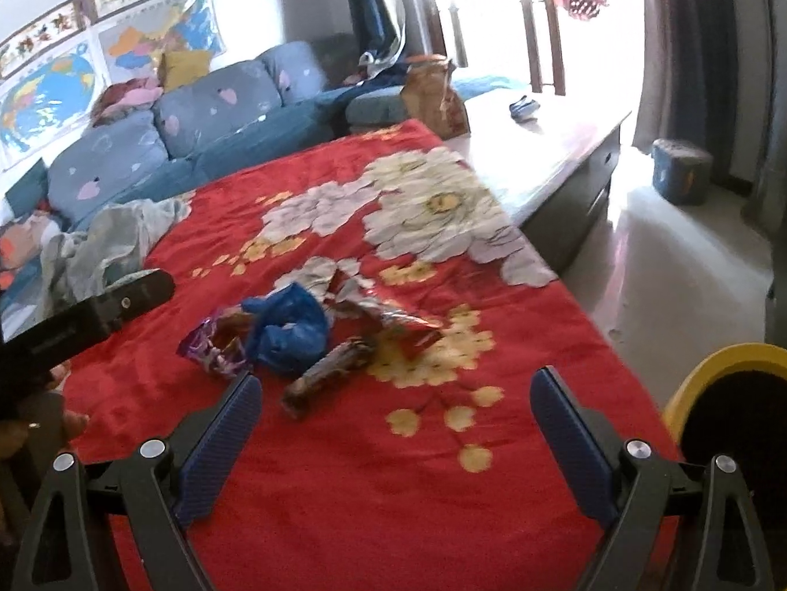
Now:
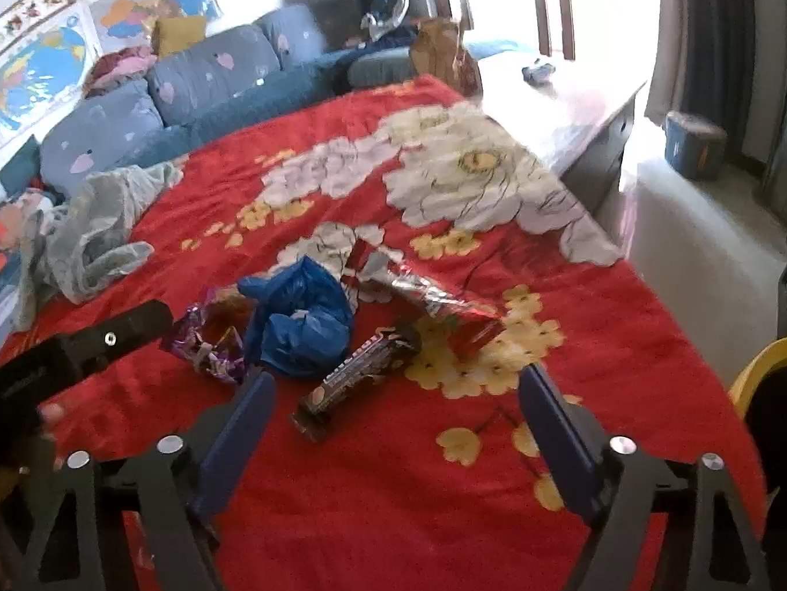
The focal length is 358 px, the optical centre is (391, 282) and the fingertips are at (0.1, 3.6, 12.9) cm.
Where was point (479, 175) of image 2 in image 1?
[442, 214]
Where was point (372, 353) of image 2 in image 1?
[341, 353]
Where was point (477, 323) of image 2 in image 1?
[421, 331]
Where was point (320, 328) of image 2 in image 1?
[304, 335]
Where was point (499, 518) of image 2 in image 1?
[432, 476]
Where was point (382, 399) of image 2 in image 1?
[348, 388]
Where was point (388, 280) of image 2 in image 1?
[356, 300]
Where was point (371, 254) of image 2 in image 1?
[345, 281]
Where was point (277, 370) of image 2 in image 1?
[267, 368]
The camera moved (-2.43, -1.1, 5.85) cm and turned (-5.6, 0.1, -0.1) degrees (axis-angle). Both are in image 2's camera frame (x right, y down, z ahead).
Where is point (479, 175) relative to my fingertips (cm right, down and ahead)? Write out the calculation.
Match in image 1: (442, 214)
Lens distortion: too large to triangulate
Depth ≈ 29.3 cm
Right of the camera ≈ 7.5 cm
Down from the camera ≈ -9.3 cm
From the fingertips = (right, down, depth) - fingertips = (7.5, -9.3, 29.3) - (0.1, 3.6, 12.9) = (7.4, -12.9, 16.4) cm
Is that point where the fingertips would close? no
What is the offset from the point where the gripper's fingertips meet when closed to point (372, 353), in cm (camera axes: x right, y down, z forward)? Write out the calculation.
Match in image 1: (341, 353)
Lens distortion: small
Without the rotation = (341, 353) rotated by (5.6, -0.1, 0.1) degrees = (341, 317)
Parallax in y = 317 - 353 = -36 px
Pixels from centre = 317 - 282 = 35 px
Depth = (focal length * move down - pixels from centre * move ahead) / parallax = (358 * (-1.1) - 35 * 5.85) / (-36) = (-393.8 - 204.75) / (-36) = -598.55 / (-36) = 16.6 cm
Right of the camera = (x - centre x) * depth / focal length = (372 - 391) * 16.6 / 358 = -0.9 cm
Down from the camera = (y - centre y) * depth / focal length = (353 - 282) * 16.6 / 358 = 3.3 cm
From the fingertips = (right, down, depth) - fingertips = (-0.9, 3.3, 16.6) - (0.1, 3.6, 12.9) = (-1.0, -0.3, 3.7) cm
Is that point where the fingertips would close? no
